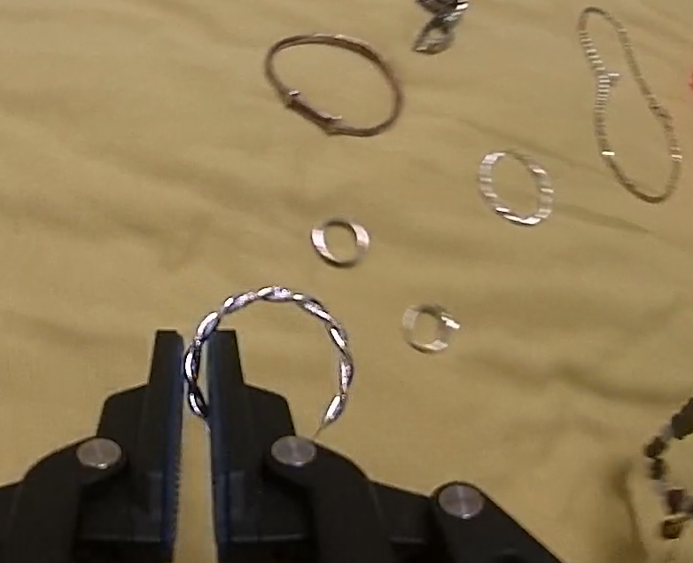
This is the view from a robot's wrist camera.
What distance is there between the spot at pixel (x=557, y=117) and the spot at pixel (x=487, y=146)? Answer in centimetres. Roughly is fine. 6 centimetres
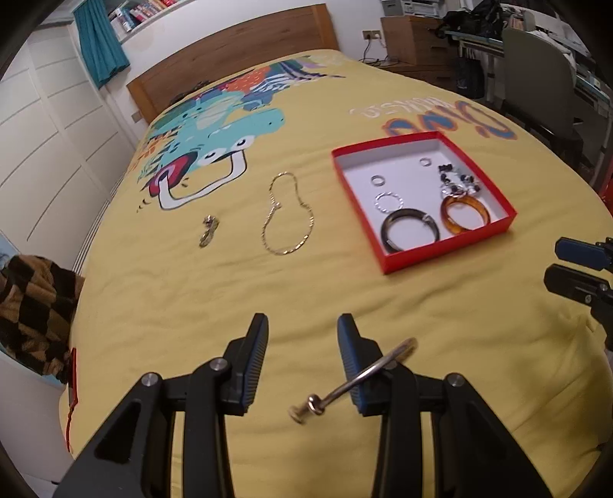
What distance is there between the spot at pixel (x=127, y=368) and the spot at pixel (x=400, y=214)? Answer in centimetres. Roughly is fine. 46 centimetres
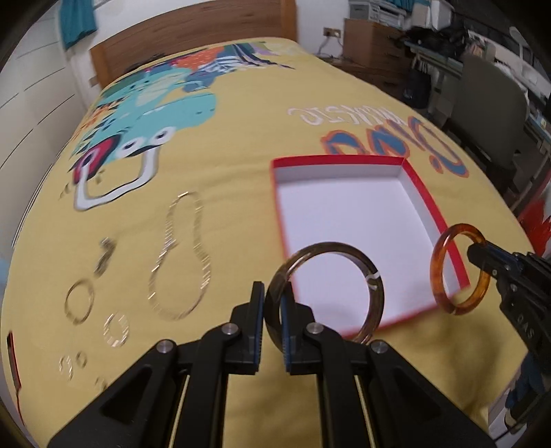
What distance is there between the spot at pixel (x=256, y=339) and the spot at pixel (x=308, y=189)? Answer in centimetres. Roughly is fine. 23 centimetres
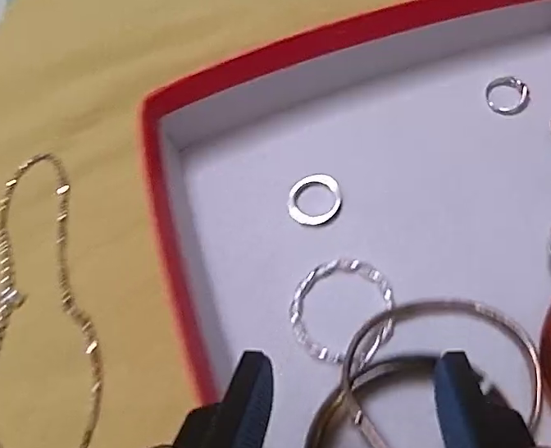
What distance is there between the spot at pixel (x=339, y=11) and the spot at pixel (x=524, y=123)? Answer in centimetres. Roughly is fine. 11 centimetres
